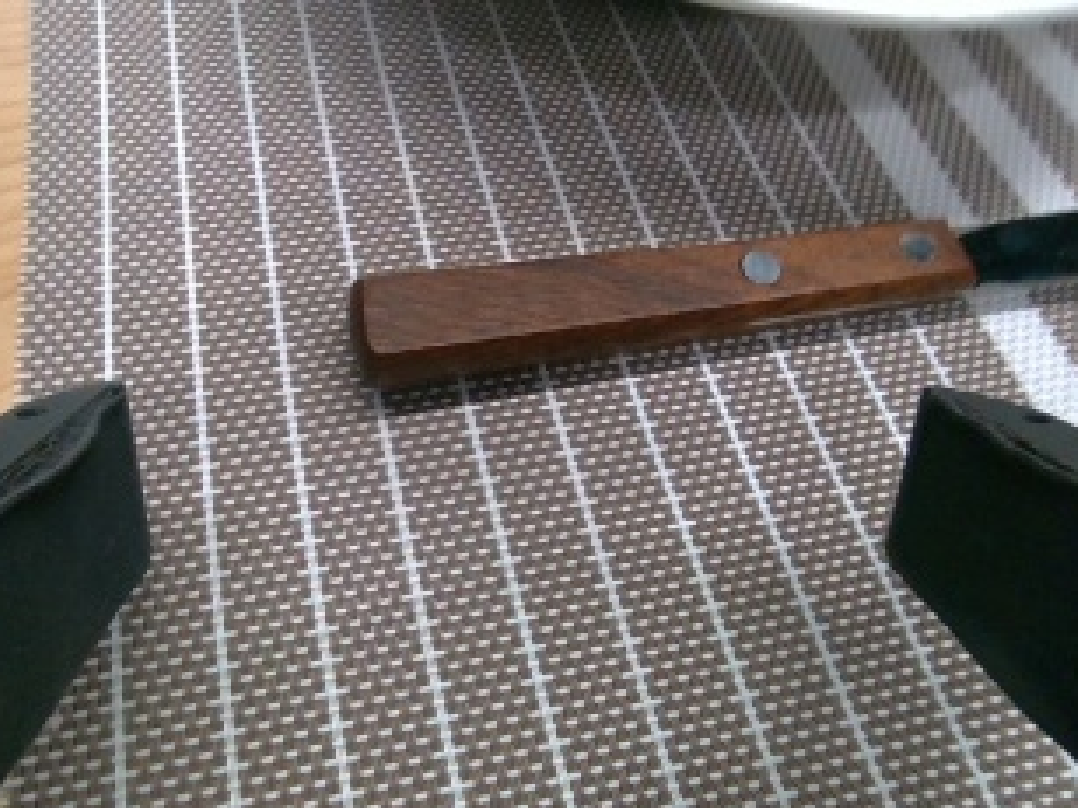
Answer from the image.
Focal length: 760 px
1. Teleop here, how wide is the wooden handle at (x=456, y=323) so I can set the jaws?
1.5 centimeters.
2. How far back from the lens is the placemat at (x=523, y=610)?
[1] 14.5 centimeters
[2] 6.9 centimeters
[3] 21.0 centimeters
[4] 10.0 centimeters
4
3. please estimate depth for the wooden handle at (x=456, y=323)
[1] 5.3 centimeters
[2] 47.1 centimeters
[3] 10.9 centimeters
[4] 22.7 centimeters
3
